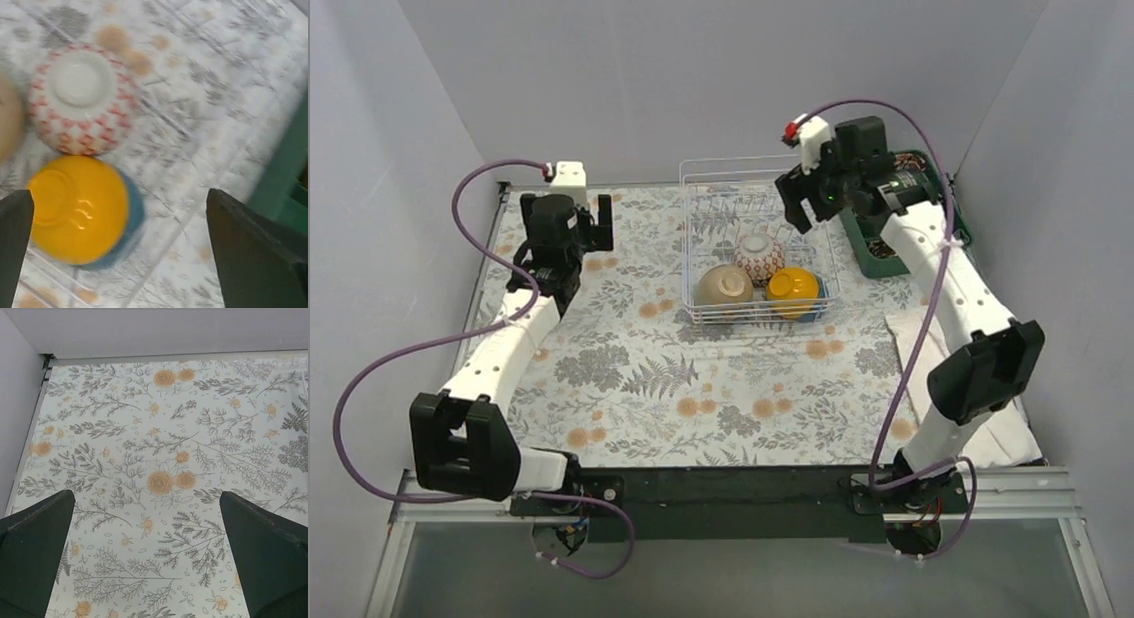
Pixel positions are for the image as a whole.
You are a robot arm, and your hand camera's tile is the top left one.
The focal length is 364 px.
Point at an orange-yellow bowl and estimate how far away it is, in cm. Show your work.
Position in the image: (77, 206)
Edge pixels: (33, 177), (127, 243)
Apparent size = sqrt((127 - 33)^2 + (243 - 177)^2) = 115 px
Real size: about 11.1 cm
Distance = focal length * real size / apparent size = 364 * 11.1 / 115 = 35.1 cm
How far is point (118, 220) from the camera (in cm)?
33.6
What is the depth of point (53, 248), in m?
0.334
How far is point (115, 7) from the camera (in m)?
0.428
